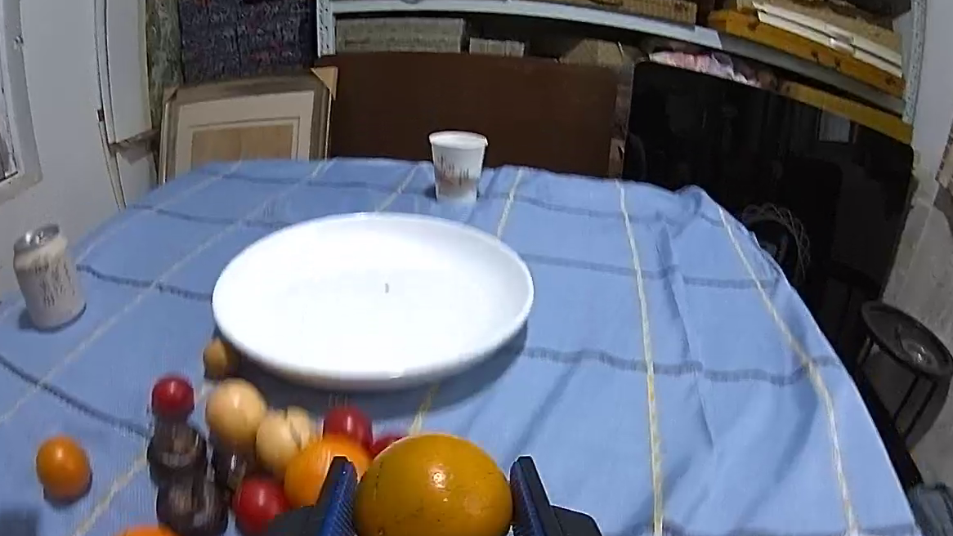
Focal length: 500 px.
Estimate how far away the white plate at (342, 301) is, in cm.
38.6
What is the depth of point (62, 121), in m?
1.100
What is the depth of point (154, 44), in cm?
132.1
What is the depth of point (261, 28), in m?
1.369
